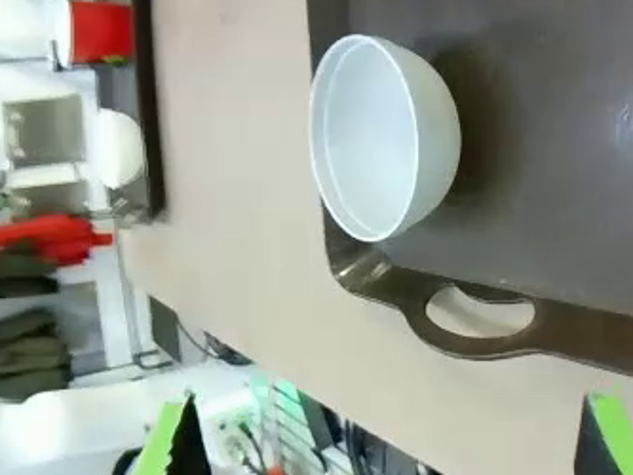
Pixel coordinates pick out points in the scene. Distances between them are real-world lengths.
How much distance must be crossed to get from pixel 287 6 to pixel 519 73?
0.276 m

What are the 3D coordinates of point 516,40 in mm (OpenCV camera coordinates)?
(100, -99, 327)

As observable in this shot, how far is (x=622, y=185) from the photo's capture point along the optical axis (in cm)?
28.3

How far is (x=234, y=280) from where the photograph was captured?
0.737m

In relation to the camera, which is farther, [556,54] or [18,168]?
[18,168]

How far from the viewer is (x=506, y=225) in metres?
0.356

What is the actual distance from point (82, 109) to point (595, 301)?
4.500 meters

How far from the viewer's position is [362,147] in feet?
1.380

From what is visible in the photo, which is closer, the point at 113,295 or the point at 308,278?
the point at 308,278

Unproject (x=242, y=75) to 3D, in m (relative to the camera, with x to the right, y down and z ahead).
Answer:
(-0.072, -0.155, 0.645)

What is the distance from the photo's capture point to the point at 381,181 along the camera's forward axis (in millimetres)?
411

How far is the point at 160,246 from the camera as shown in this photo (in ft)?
3.241

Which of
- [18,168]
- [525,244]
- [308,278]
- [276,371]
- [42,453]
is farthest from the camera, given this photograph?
[18,168]

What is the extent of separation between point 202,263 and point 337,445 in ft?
0.988

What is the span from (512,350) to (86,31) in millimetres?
790

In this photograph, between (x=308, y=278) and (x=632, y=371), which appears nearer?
(x=632, y=371)

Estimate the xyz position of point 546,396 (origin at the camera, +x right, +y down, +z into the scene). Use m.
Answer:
(0.123, 0.087, 0.352)

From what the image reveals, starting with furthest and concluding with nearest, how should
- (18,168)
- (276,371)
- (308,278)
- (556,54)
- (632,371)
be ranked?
(18,168) → (276,371) → (308,278) → (556,54) → (632,371)

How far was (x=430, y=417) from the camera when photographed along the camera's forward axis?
0.450 m

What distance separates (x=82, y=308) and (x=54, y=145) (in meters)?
1.114

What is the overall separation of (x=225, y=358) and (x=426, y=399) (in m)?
0.701

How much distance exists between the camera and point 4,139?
4209 millimetres

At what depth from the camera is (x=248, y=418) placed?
3.574 ft
